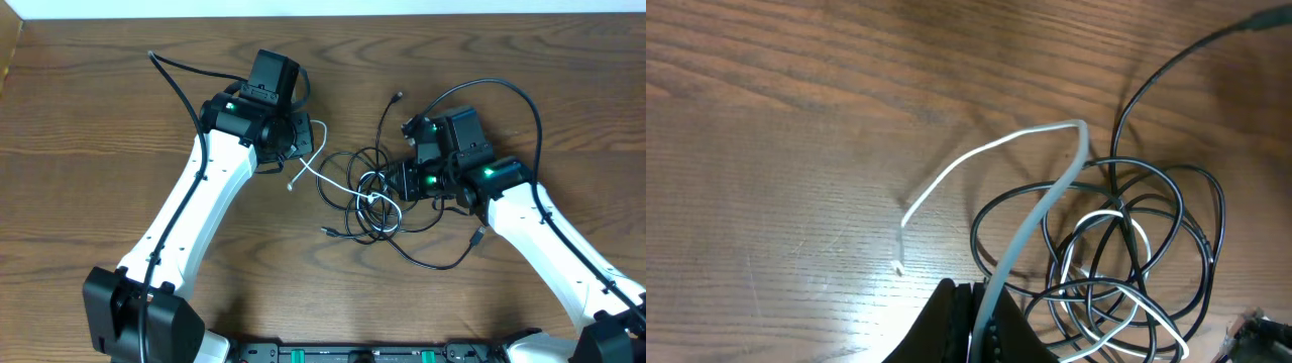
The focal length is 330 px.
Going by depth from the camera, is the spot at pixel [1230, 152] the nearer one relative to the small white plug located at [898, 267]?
No.
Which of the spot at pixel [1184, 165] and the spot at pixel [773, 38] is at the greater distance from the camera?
The spot at pixel [1184, 165].
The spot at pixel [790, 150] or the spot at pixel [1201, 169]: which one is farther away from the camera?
The spot at pixel [1201, 169].
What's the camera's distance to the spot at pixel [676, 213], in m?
0.226 m.
